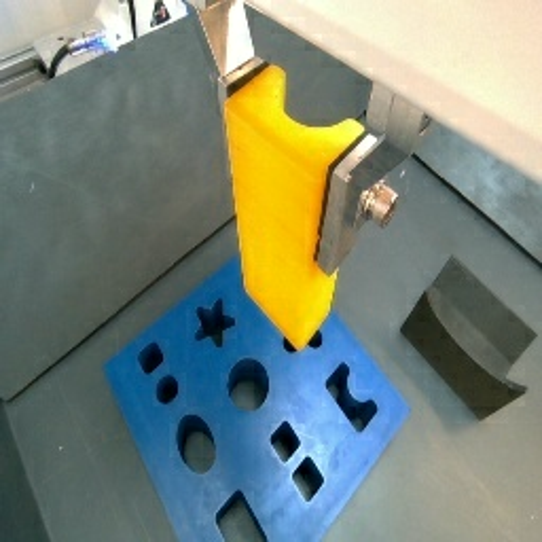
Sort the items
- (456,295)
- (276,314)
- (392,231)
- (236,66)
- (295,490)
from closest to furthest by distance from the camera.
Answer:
1. (236,66)
2. (276,314)
3. (295,490)
4. (456,295)
5. (392,231)

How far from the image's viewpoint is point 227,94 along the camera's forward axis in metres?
0.126

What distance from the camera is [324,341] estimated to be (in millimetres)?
359

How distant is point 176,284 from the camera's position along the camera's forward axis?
1.428 feet

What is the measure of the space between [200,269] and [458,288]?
13.62 inches

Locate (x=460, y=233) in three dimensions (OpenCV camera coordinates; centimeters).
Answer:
(30.0, -4.5, 50.4)

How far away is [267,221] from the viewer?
0.459 ft

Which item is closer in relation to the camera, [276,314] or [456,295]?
[276,314]

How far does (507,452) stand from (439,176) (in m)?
0.333

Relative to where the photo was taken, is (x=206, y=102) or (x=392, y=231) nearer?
(x=206, y=102)

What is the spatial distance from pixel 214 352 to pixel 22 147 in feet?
0.804

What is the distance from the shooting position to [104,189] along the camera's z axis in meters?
0.384

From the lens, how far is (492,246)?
497 mm

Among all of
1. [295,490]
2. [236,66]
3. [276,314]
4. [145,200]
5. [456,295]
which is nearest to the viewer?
[236,66]

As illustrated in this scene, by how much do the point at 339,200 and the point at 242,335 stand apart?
0.865 ft

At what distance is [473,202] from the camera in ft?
1.745

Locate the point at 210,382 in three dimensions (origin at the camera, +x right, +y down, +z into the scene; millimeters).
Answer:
(-54, 82, 334)

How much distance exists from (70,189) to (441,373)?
0.459 m

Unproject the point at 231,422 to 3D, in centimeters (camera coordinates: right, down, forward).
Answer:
(-3.1, 10.7, 31.8)

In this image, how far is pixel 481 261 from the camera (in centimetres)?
48.4

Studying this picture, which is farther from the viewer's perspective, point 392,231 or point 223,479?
point 392,231

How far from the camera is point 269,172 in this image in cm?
12.4

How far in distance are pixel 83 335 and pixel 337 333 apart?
11.66 inches
